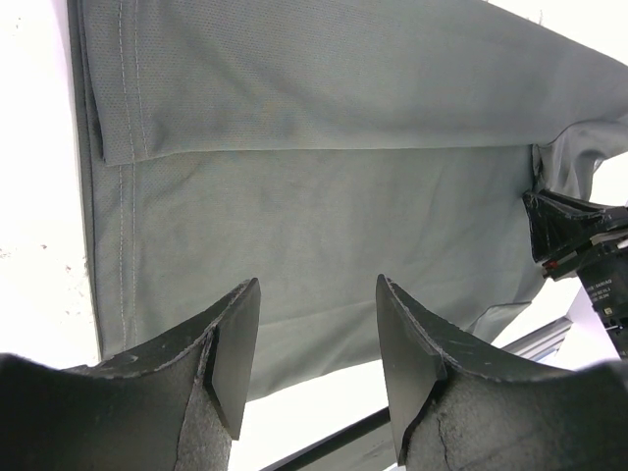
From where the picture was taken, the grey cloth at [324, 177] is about 10.3 inches away.
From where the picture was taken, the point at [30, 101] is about 6.2 inches away.
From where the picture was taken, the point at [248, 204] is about 9.4 inches away.
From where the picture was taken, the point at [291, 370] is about 13.3 inches away.
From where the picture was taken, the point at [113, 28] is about 6.4 inches away.
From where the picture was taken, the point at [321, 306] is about 12.7 inches away.
